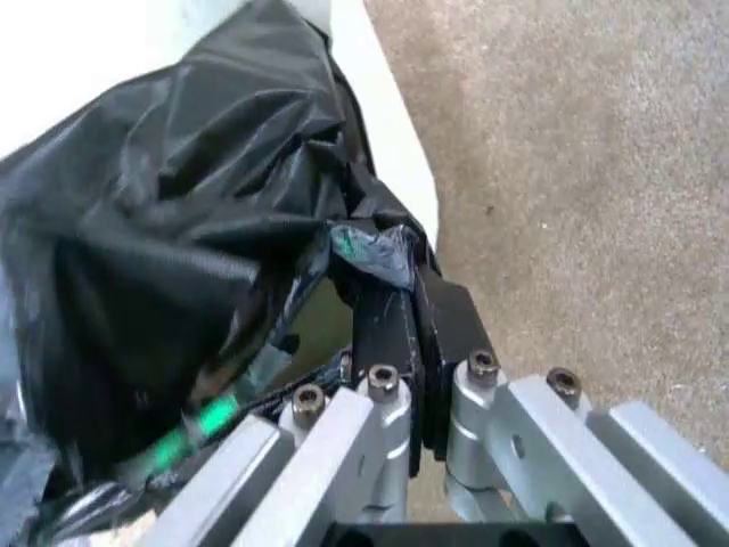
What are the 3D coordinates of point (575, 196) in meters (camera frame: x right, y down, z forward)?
(0.199, -0.055, 0.337)

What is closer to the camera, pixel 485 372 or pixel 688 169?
pixel 485 372

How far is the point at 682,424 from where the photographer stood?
0.929 feet

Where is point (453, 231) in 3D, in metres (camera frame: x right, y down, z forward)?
(0.098, -0.035, 0.384)

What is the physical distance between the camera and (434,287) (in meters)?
0.12

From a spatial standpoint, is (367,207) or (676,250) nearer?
(367,207)

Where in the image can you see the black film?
(172, 262)

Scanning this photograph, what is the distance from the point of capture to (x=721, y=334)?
11.06 inches

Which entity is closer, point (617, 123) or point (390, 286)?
point (390, 286)

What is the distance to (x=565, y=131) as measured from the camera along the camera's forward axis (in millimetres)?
348

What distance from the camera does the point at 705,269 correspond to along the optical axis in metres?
0.29

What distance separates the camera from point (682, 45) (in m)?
0.32

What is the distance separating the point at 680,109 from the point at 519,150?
0.13 meters

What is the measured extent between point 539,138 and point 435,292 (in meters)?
0.30

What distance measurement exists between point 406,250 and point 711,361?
1.008ft

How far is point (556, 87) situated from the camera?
1.171 ft

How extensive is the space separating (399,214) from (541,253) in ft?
0.89

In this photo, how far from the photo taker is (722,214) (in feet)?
0.95
